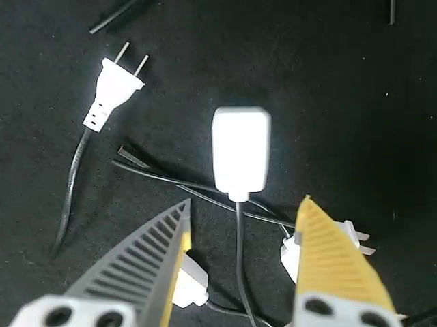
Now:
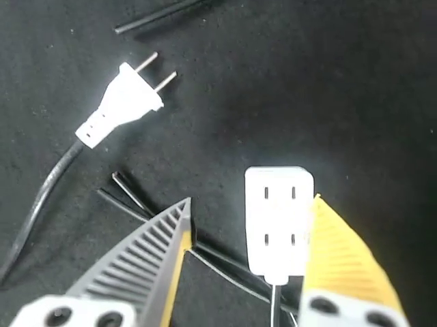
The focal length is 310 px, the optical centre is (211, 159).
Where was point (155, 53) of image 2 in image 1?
[127, 43]
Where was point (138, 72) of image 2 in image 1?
[117, 63]
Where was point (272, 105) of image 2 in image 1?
[232, 64]
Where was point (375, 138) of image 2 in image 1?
[320, 72]
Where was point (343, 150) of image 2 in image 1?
[297, 88]
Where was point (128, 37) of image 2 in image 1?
[101, 32]
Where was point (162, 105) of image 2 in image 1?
[143, 84]
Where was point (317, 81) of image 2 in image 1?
[264, 35]
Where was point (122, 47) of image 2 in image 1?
[99, 42]
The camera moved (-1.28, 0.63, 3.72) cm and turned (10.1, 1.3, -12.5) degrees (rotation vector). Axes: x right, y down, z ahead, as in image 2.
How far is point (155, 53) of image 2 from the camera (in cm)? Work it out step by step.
Match in image 1: (127, 43)
Lens distortion: small
Corrected for the turn = (127, 43) rotated by (-10.1, -1.3, 12.5) degrees = (144, 86)
Parallax in y = 86 - 53 = 33 px
Pixels from centre = 86 - 159 = -73 px
Depth = (focal length × move down - pixels from centre × move ahead) / parallax = (310 × 0.63 - (-73) × 3.72) / 33 = (195.3 - (-271.56)) / 33 = 466.86 / 33 = 14.1 cm
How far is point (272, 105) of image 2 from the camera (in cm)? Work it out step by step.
Match in image 1: (232, 64)
Lens distortion: small
Corrected for the turn = (232, 64) rotated by (-10.1, -1.3, 12.5) degrees = (238, 127)
Parallax in x = 238 - 272 = -34 px
Pixels from centre = 238 - 211 = 27 px
Depth = (focal length × move right - pixels from centre × move ahead) / parallax = (310 × (-1.28) - 27 × 3.72) / (-34) = (-396.8 - 100.44) / (-34) = -497.24 / (-34) = 14.6 cm
